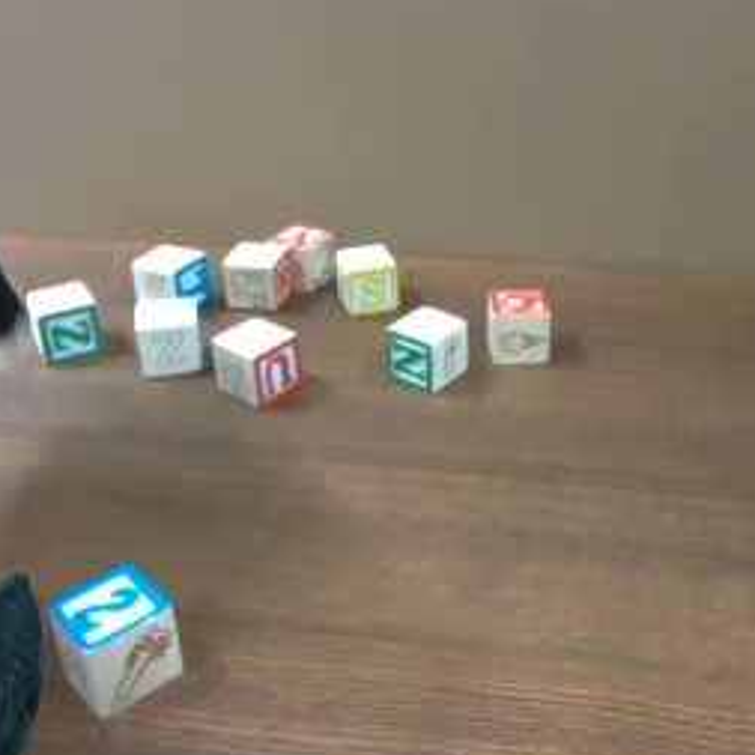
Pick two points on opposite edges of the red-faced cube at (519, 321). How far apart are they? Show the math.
Actual span: about 4.0 cm
Edges: (519, 287), (519, 362)
Span in pixels = 362 - 287 = 75 px
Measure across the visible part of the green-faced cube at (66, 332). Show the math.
Actual span: about 3.9 cm
Edges: (57, 288), (73, 361)
Span in pixels = sqrt((73 - 57)^2 + (361 - 288)^2) = 75 px
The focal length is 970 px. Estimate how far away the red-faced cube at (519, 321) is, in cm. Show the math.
Distance from the camera = focal length * actual span / span in pixels = 970 * 4.0 / 75 = 51.7 cm
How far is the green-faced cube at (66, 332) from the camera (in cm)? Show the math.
Distance from the camera = focal length * actual span / span in pixels = 970 * 3.9 / 75 = 50.4 cm
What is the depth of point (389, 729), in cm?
30.6
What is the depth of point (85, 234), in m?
0.66
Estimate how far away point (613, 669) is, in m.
0.33
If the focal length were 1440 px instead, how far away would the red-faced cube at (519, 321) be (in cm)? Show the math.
Distance from the camera = focal length * actual span / span in pixels = 1440 * 4.0 / 75 = 76.8 cm
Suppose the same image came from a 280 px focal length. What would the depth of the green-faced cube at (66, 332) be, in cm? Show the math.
Distance from the camera = focal length * actual span / span in pixels = 280 * 3.9 / 75 = 14.6 cm
